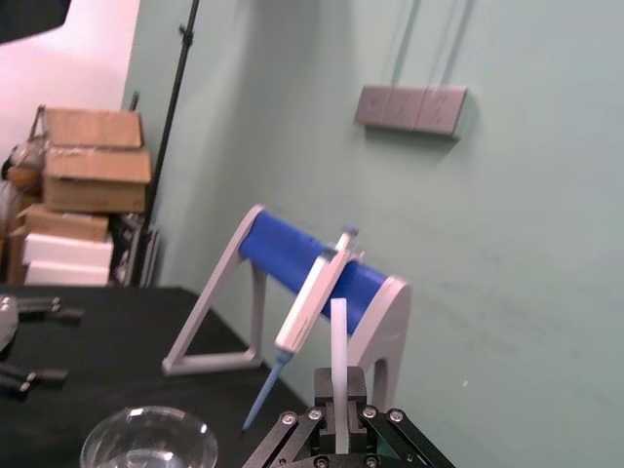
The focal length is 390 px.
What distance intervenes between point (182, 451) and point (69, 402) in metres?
0.23

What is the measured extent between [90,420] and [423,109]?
754 mm

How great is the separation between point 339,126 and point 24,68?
2.20m

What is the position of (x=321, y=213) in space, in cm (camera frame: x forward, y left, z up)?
(102.0, -1.4, 7.2)

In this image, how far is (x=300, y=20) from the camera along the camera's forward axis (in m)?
1.16

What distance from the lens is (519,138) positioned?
66.8 centimetres

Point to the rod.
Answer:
(337,341)

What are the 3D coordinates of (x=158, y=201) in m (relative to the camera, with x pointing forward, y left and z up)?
(1.873, 0.770, 0.190)

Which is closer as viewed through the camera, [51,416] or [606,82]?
[51,416]

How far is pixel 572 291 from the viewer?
23.23 inches

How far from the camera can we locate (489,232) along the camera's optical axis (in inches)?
27.24

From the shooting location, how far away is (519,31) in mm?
683

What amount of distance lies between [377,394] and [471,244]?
40.3 cm

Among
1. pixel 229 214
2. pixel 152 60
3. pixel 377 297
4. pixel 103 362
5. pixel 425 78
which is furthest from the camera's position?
pixel 152 60

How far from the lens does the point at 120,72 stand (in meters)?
2.43

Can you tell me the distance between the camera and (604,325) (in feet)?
1.83

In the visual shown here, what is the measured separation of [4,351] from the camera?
0.36 meters

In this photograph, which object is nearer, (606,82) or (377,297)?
(377,297)
